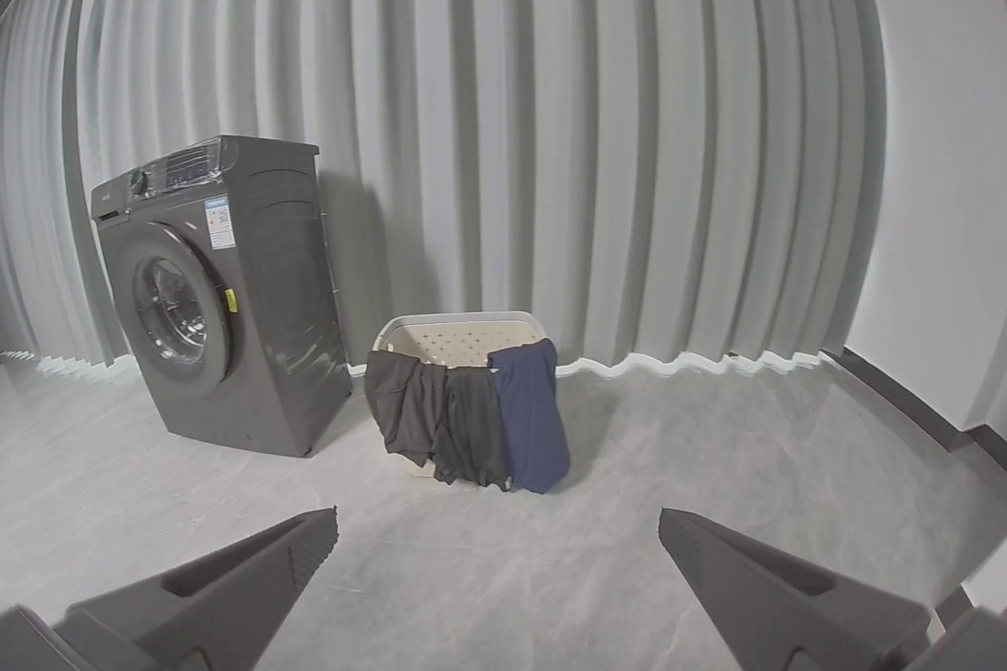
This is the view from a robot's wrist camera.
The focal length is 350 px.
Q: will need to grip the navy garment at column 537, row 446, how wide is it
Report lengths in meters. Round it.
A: Probably around 0.12 m.
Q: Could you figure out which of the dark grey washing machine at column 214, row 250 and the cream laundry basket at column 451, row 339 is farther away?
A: That would be the cream laundry basket.
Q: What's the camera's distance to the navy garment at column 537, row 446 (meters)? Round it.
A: Maybe 0.73 m.
